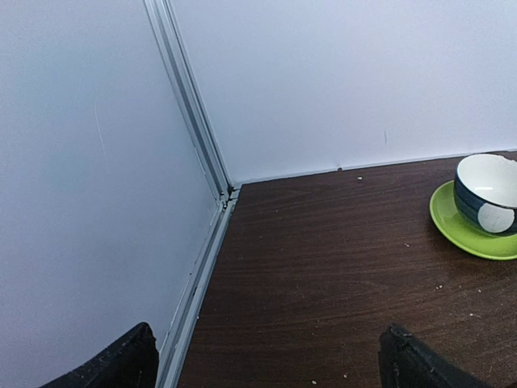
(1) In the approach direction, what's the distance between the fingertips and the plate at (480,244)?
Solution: approximately 13.3 cm
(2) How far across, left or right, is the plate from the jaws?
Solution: 23.5 cm to the right
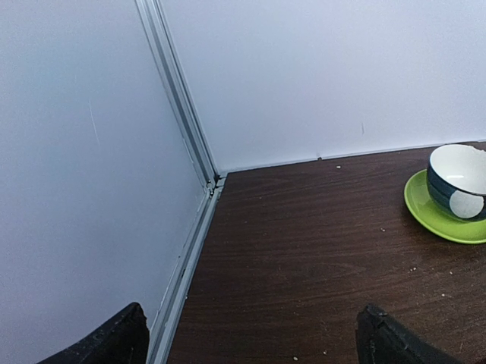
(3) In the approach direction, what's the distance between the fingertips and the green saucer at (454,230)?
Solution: approximately 13.0 cm
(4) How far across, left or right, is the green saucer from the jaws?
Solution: 23.8 cm to the right
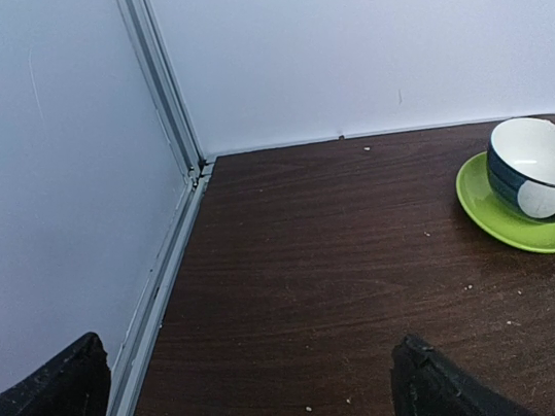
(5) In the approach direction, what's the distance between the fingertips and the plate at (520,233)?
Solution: approximately 13.3 cm
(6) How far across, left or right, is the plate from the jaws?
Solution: 23.6 cm to the right
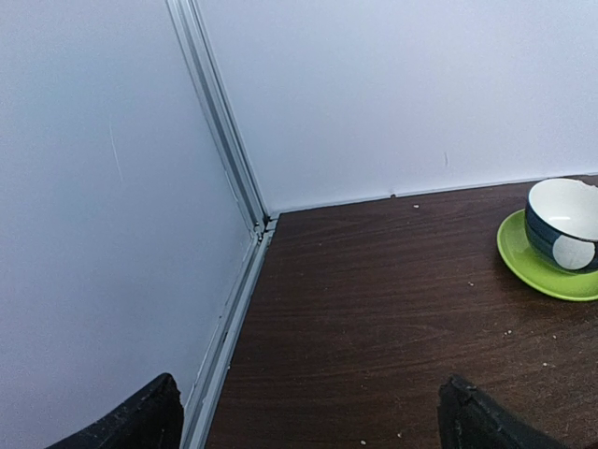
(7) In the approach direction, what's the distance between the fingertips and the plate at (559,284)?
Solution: approximately 12.9 cm
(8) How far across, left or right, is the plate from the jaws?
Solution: 23.8 cm to the right
